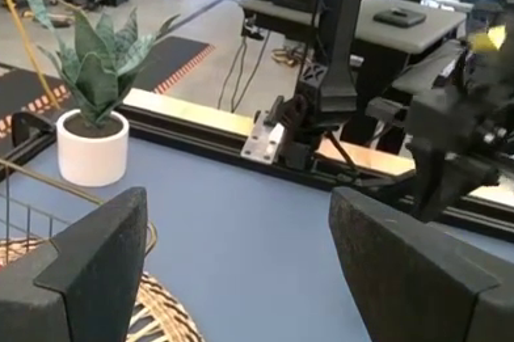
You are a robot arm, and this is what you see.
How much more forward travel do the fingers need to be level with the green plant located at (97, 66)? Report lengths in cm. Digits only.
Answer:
38.2
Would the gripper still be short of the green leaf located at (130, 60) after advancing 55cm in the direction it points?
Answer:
No.
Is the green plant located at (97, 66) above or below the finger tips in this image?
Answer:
Above.
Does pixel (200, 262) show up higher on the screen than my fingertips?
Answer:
No.
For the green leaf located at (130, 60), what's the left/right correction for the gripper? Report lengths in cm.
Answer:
9.2 left
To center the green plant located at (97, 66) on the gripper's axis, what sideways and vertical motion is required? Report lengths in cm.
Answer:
12.3 left and 3.4 down
